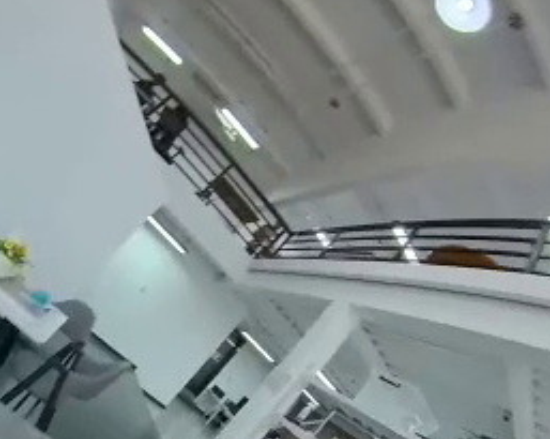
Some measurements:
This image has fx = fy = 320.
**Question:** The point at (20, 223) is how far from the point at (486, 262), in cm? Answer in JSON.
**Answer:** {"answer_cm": 397.6}

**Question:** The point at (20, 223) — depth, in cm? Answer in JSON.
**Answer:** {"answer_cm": 241.0}

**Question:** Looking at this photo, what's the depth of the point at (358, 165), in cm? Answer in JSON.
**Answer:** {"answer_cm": 603.4}

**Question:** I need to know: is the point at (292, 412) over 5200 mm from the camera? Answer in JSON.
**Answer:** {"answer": false}

